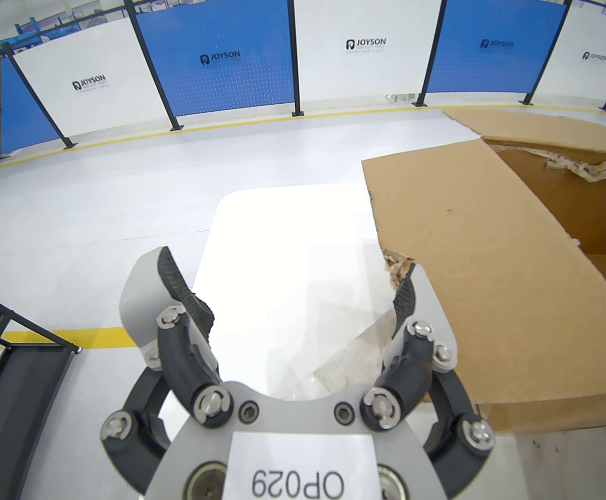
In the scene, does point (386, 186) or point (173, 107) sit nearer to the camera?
point (386, 186)

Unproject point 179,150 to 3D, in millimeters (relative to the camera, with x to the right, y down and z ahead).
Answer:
(-1133, -1036, 2196)

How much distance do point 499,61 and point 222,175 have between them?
322.5 centimetres

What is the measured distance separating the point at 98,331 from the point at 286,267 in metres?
1.254

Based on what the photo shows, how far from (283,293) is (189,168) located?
2.054 m

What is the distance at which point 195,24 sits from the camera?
1.924 metres

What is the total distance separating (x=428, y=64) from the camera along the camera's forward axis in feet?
7.395

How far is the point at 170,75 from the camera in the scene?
2.218 m

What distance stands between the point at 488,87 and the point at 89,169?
444.4 cm

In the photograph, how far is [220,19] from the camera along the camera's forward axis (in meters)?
1.912

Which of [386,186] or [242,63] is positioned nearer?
[386,186]

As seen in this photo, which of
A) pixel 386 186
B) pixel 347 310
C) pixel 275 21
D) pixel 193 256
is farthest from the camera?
pixel 275 21

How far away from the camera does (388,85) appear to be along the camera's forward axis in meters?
2.411

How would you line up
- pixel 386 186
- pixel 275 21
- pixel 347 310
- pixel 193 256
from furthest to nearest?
pixel 275 21
pixel 193 256
pixel 347 310
pixel 386 186

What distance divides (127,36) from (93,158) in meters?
1.219

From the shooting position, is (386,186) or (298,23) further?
(298,23)

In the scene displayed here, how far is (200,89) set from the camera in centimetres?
234.0

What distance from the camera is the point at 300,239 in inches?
14.62

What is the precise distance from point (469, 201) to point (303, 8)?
9.108 ft

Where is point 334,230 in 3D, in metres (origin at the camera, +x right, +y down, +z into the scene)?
(0.066, -0.041, 0.379)

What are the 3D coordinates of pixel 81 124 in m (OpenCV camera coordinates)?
(-2.504, -1.540, 2.468)

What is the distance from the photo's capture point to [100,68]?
2.087 meters

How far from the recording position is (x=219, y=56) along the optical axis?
213.4 cm
